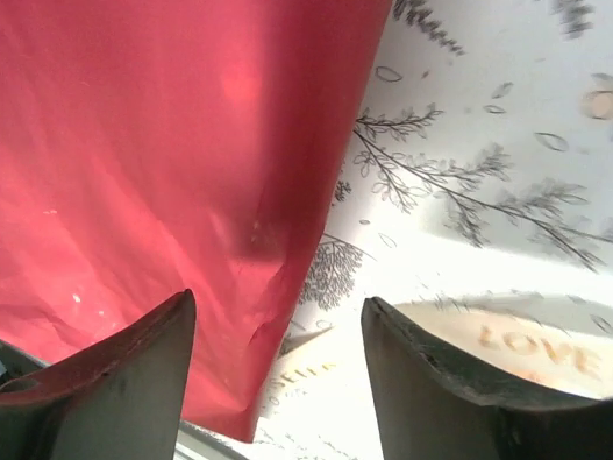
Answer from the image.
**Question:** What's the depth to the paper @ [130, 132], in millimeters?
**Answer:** It's roughly 173 mm from the lens.

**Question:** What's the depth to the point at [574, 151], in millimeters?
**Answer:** It's roughly 131 mm from the lens.

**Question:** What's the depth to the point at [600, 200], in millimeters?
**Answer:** It's roughly 133 mm from the lens.

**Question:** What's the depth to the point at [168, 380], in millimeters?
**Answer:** It's roughly 112 mm from the lens.

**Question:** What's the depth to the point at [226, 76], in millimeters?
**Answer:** It's roughly 146 mm from the lens.

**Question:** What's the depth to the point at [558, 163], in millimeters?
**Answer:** It's roughly 134 mm from the lens.

